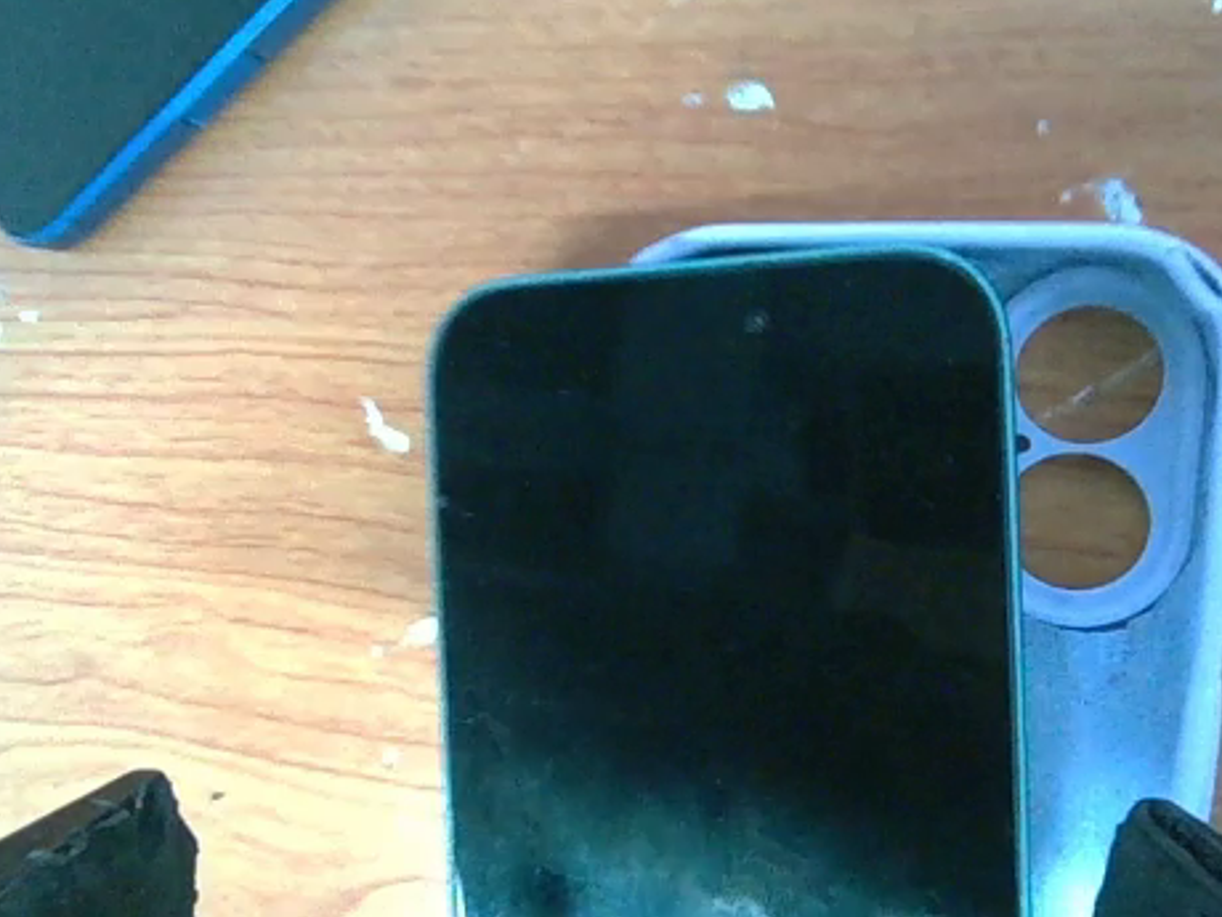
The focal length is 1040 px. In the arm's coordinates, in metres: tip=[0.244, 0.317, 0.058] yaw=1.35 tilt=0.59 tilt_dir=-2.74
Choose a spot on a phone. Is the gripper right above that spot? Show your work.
Phone: at (729, 562)
Spot straight below the gripper: (744, 749)
Error right in the picture ≈ -0.002 m
Error up in the picture ≈ 0.022 m
Picture right, in the arm's axes = (cos(yaw), sin(yaw)) = (cos(1.35), sin(1.35)) = (0.219, 0.976)
Picture up, in the arm's axes = (-sin(yaw), cos(yaw)) = (-0.976, 0.219)
Move = error right · picture right + error up · picture up = -0.002 · (0.219, 0.976) + 0.022 · (-0.976, 0.219) = (-0.022, 0.003) m
Goal = tip + move = (0.244, 0.317) + (-0.022, 0.003) = (0.222, 0.320) m
Distance to move = √((-0.022)² + 0.003²) = 0.022 m
Lined up (within 0.02 m)? 0.022 ≥ 0.02, so no
